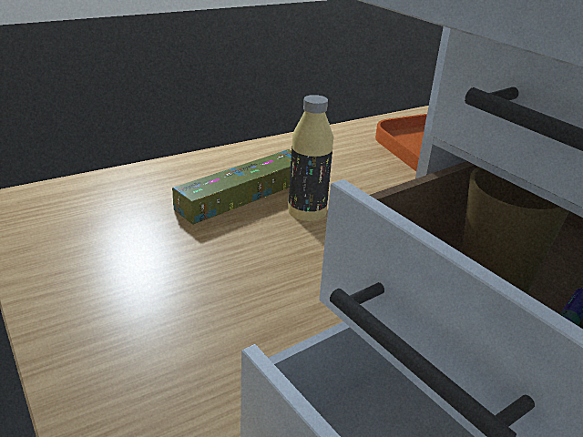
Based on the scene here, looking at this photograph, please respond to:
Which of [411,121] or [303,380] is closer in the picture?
[303,380]

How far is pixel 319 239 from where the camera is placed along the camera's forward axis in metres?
0.76

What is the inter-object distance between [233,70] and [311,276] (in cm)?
342.6

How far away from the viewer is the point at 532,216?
39.4cm

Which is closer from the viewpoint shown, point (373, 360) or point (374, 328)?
point (374, 328)

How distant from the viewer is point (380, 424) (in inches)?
19.71

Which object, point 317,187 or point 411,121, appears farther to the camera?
point 411,121

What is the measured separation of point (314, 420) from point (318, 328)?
0.800 ft

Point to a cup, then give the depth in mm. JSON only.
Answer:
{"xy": [509, 228], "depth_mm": 405}

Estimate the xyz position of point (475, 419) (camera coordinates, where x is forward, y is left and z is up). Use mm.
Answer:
(297, -94, -102)

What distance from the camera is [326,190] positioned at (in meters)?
0.79

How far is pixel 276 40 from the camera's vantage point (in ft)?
15.13

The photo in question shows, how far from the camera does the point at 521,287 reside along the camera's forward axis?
43.8 cm

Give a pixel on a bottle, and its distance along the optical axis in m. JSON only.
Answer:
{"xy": [311, 161], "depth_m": 0.751}

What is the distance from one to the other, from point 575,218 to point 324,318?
0.27 metres

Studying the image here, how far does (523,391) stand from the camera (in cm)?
31.2

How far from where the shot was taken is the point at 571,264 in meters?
0.51

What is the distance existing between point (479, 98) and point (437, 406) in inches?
11.47

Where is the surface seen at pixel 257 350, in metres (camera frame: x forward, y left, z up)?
(0.425, 0.025, -0.096)
